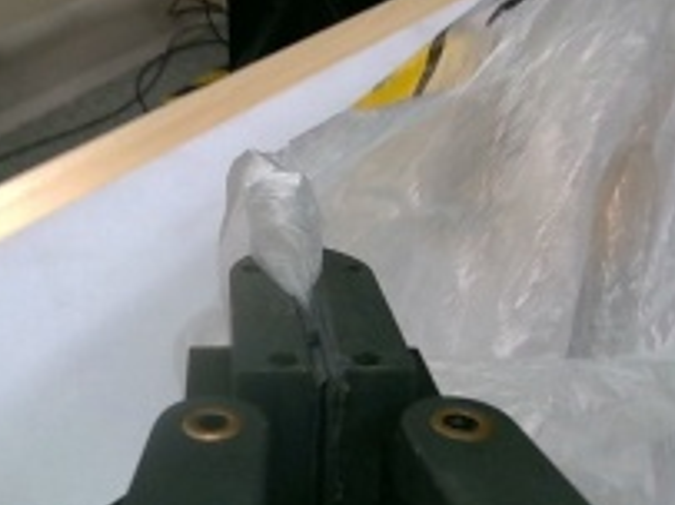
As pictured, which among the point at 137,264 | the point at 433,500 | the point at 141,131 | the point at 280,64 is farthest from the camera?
the point at 280,64

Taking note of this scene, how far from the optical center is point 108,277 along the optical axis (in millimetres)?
368

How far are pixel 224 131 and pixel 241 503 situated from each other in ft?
1.443

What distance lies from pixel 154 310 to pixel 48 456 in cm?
9.3

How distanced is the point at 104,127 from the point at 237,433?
68.45 inches

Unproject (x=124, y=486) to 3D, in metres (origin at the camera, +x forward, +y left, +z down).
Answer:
(0.282, 0.086, 0.095)

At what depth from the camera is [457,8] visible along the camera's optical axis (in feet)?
2.189

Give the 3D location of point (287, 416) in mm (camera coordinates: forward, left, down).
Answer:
(80, 6, 18)

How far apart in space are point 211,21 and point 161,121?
1761 mm

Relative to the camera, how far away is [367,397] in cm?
8.0

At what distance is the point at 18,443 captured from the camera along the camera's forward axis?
0.290 metres

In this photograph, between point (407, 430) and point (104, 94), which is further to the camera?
point (104, 94)

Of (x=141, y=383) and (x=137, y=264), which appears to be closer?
(x=141, y=383)

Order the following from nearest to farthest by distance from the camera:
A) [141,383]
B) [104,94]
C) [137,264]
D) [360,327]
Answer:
[360,327]
[141,383]
[137,264]
[104,94]

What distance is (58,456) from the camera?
28.8 centimetres

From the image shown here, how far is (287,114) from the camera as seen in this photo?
1.645 feet

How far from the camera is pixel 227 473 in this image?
0.064m

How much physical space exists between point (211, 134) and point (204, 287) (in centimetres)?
14.4

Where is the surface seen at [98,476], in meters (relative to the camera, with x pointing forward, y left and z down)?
(0.283, 0.098, 0.092)

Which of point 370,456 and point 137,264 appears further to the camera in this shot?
point 137,264

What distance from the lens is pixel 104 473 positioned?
285mm

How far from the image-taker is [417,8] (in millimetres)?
683
